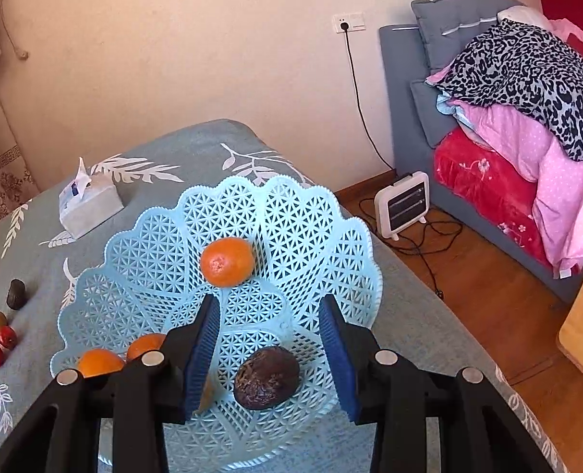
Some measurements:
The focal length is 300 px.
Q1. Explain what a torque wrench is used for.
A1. A torque wrench is used to tighten a bolt or nut to a specific torque.

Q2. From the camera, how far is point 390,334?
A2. About 6.6in.

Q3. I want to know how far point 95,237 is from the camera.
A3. About 12.9in.

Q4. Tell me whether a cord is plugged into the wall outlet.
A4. Yes, a dark cord is plugged into the wall outlet.

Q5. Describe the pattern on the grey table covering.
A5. It has a pattern of pale, leafy sprigs.

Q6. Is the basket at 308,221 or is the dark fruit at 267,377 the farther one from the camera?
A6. The basket.

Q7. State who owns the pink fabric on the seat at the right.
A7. The photo can't show that.

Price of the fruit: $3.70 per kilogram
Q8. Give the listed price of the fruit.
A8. $3.70 per kilogram

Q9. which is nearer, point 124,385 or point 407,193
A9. Point 124,385.

